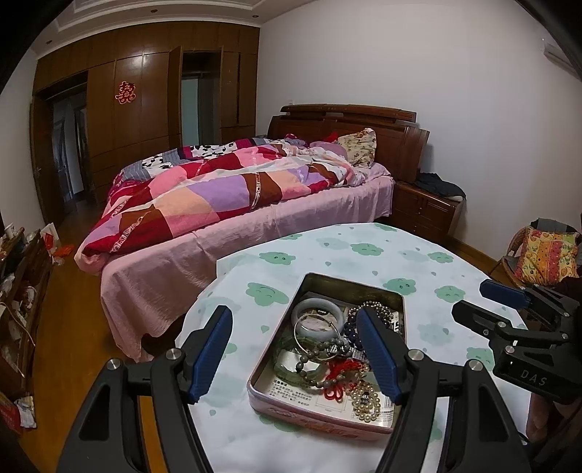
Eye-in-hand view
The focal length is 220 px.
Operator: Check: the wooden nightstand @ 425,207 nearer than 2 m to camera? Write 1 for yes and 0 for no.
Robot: 1
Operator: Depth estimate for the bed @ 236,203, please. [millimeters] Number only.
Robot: 907
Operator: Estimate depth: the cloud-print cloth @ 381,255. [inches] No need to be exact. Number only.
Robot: 17
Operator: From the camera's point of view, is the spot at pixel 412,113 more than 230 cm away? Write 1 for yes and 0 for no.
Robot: 0
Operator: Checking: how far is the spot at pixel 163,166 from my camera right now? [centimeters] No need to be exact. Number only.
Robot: 131
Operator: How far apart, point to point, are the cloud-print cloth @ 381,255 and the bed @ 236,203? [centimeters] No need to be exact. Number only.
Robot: 66
